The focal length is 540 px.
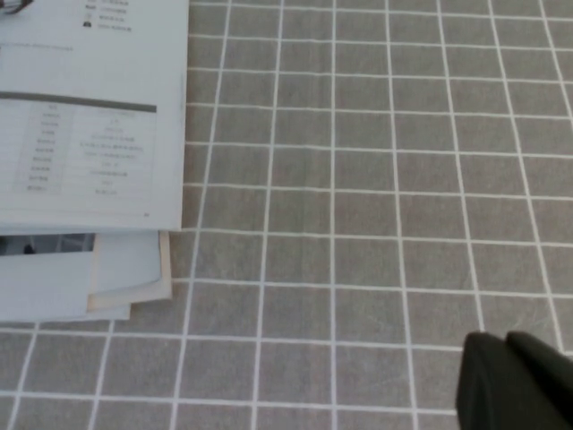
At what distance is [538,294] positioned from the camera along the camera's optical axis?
36.6 cm

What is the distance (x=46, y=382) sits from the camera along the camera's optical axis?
0.34 meters

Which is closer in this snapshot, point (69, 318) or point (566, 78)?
point (69, 318)

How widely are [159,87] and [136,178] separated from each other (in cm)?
9.0

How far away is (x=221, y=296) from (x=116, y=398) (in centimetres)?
8.9

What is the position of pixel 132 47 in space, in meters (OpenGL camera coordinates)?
(-0.125, 0.148, -0.451)

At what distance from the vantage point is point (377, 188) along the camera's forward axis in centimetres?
40.7

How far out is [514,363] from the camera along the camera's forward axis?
0.10 m

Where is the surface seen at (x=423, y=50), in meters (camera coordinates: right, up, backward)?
(0.121, 0.153, -0.475)

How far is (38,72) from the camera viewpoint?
42.1cm

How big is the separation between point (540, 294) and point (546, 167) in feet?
0.35

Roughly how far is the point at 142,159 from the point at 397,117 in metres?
0.20

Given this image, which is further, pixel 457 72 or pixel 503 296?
pixel 457 72

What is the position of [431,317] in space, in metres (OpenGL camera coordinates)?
(0.097, -0.060, -0.358)

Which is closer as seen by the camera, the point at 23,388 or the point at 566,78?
the point at 23,388

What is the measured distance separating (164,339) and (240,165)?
14.4 cm

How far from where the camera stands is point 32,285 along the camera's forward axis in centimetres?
36.0

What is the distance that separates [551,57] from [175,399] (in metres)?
0.41

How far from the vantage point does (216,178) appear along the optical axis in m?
0.41

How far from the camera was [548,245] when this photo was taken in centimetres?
38.3

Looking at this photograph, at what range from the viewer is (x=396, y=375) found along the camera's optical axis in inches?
13.39
